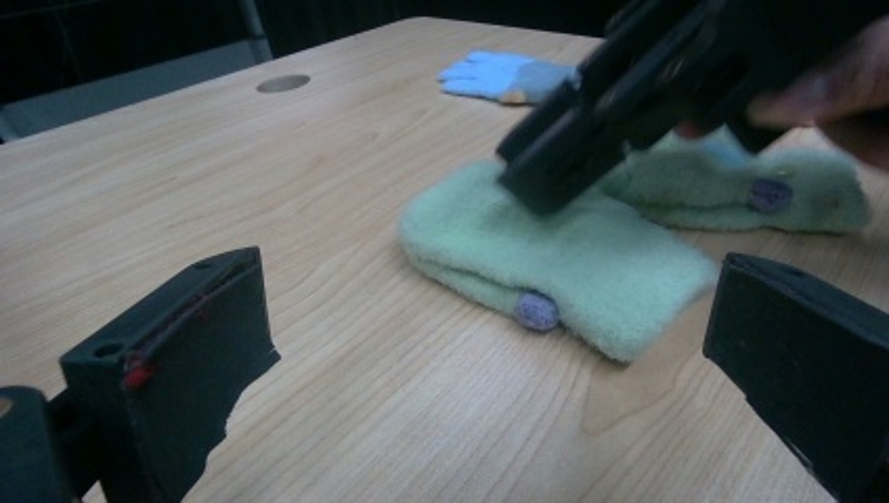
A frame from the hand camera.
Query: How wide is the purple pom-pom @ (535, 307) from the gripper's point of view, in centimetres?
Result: 1.5
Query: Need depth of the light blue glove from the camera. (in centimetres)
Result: 34.3
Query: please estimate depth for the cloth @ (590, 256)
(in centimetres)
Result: 16.7
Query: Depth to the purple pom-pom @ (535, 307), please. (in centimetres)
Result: 15.9
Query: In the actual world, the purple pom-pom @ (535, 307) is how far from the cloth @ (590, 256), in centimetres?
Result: 2.9
